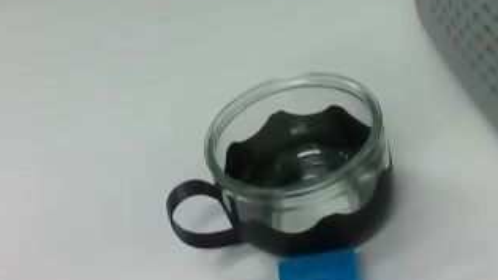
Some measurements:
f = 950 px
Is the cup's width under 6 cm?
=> no
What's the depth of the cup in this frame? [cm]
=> approx. 43.3 cm
